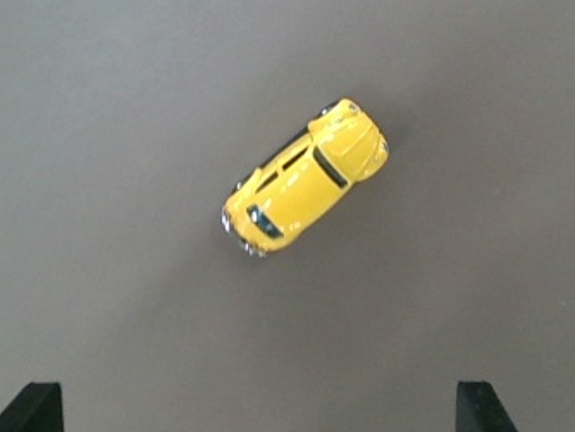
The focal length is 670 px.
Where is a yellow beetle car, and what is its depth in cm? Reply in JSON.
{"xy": [341, 147], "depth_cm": 39.4}
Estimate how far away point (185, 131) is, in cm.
40.9
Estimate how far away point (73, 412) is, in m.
0.430
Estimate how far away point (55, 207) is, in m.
0.408
